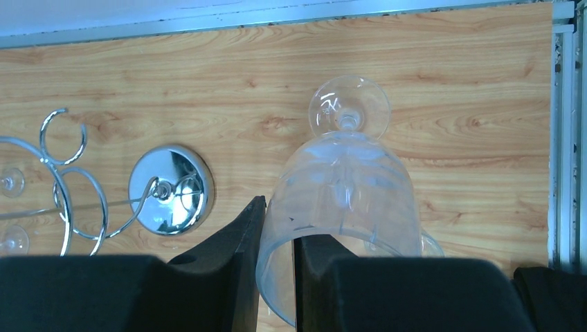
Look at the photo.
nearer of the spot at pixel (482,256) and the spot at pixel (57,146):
the spot at pixel (482,256)
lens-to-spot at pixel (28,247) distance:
548mm
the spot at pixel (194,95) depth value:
476mm
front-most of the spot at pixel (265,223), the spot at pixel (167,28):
the spot at pixel (265,223)
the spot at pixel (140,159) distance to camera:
476mm
